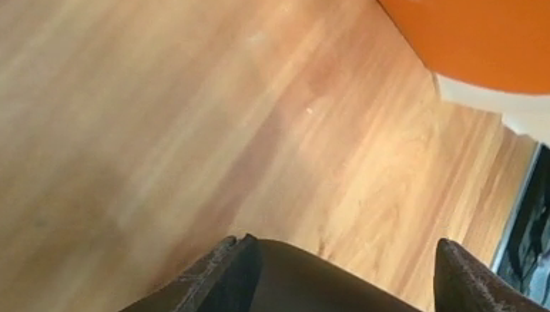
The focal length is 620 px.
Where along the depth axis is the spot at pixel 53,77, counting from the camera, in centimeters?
14
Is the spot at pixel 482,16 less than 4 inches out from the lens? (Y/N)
N
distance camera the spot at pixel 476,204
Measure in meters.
0.39
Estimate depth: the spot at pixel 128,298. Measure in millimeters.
165
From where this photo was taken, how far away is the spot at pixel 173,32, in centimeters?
17
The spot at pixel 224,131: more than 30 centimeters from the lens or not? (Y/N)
N
